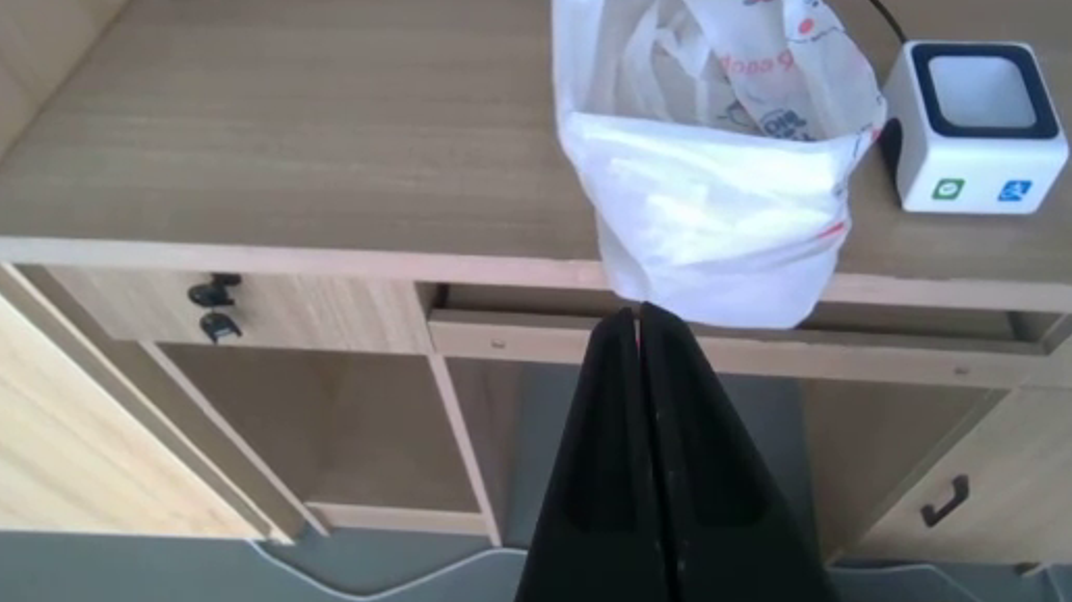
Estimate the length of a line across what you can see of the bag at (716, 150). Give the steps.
True span ≈ 17.0 cm
Opposite edges: (566, 150), (865, 150)
Apparent span = 865 − 566 = 299 px
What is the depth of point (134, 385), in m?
0.68
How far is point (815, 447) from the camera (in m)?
1.09
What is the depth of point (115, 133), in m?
0.54
